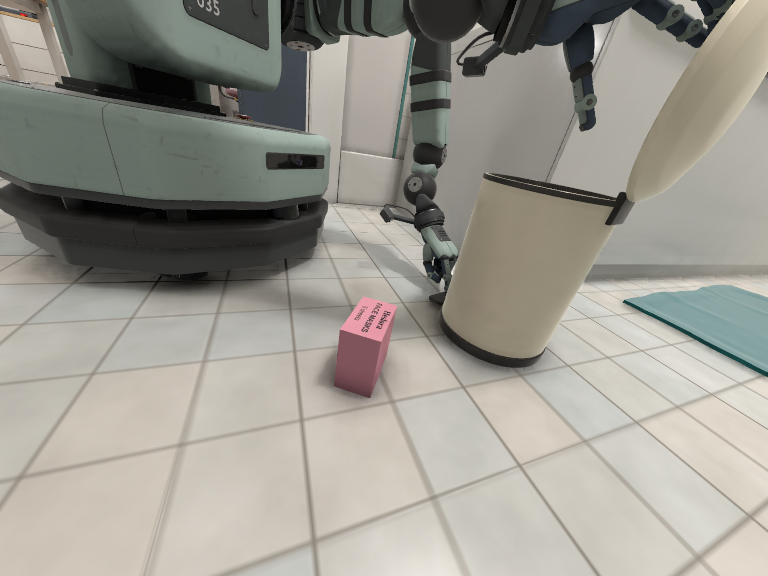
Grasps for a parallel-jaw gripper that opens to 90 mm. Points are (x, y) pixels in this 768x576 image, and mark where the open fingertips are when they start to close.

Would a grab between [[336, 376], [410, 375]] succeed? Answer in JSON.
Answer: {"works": false, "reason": "slips"}

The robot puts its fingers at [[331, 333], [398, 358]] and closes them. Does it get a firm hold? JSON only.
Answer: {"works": true}

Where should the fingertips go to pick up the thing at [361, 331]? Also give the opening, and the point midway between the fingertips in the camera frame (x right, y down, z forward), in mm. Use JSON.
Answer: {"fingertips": [[336, 326], [401, 351]], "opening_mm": 84, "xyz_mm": [-19, 59, 315]}

